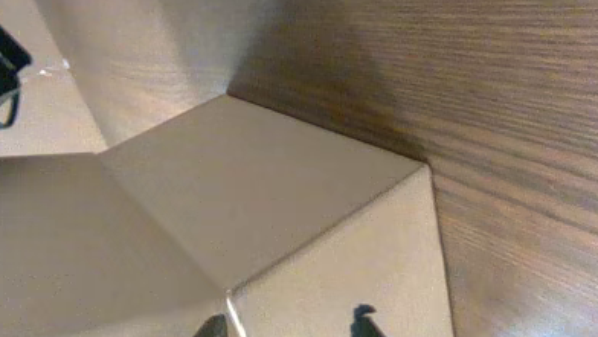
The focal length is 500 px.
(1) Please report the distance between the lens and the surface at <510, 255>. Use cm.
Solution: 19.7 cm
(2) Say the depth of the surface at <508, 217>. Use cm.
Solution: 18.7 cm
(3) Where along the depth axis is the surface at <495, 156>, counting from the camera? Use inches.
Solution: 7.0 in
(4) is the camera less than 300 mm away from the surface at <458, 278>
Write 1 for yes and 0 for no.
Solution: 1
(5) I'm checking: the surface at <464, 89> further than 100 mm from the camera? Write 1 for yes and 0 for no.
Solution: 1
